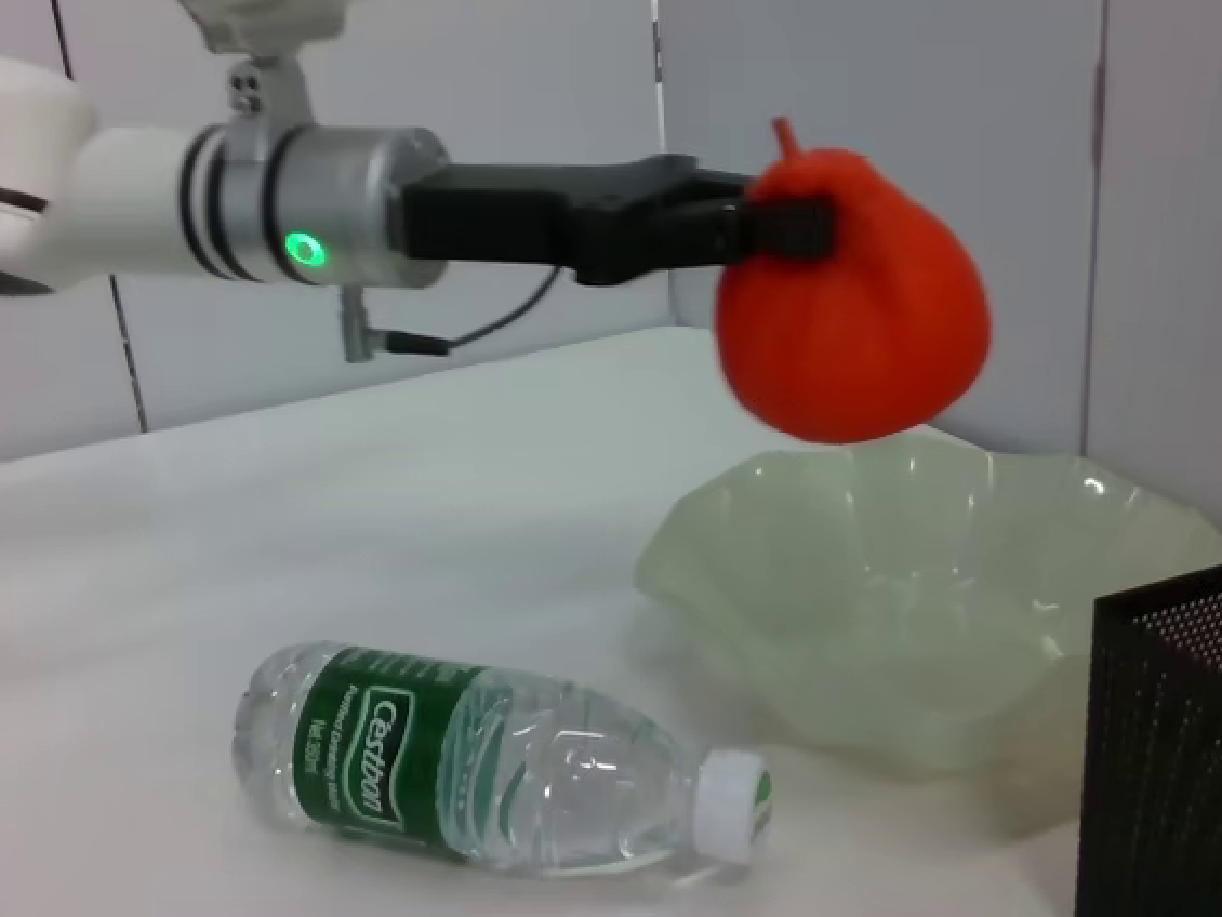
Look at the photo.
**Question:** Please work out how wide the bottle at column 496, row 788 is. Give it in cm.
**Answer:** Around 6.2 cm.

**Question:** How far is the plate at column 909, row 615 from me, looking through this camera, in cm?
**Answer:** Around 56.2 cm.

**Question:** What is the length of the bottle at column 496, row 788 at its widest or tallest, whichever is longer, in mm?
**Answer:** Around 177 mm.

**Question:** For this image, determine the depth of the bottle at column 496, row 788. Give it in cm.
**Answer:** Around 40.5 cm.

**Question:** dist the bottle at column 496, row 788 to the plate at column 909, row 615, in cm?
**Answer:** Around 23.1 cm.

